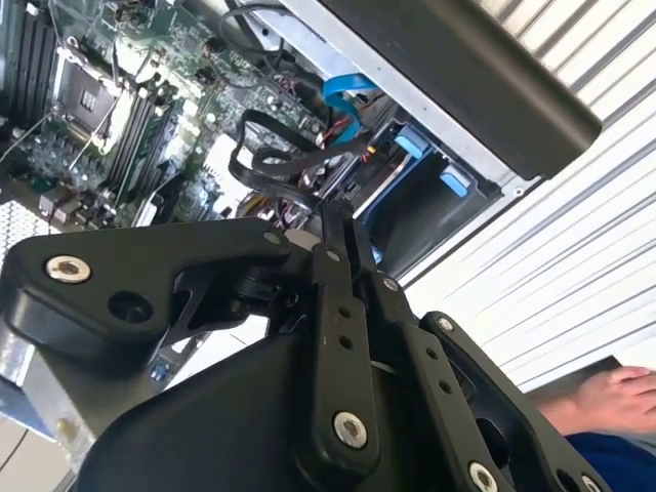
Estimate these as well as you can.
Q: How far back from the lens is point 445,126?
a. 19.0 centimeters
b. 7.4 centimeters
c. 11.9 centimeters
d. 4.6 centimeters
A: a
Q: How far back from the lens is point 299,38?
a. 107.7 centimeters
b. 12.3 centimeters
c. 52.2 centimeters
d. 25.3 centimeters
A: d
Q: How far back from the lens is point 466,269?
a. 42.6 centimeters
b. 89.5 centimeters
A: a
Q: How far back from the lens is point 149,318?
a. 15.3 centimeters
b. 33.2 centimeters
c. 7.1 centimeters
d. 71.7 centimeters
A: c
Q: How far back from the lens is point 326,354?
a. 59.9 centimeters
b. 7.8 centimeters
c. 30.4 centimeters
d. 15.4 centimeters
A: b
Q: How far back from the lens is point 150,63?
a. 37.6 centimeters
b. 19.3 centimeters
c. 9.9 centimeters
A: a
